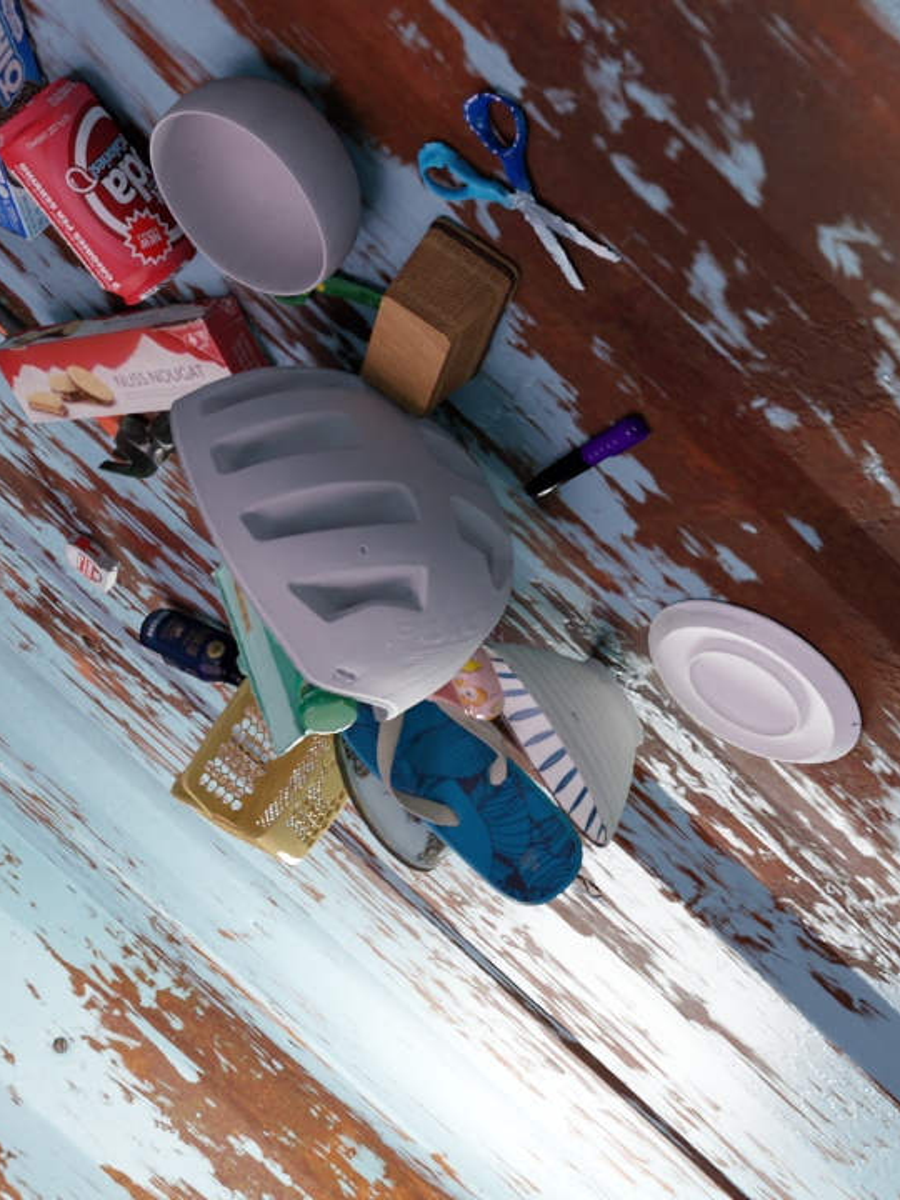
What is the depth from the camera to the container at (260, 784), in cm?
145.5
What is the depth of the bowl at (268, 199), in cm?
91.1
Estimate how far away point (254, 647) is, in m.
1.33
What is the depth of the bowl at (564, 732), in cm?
113.9
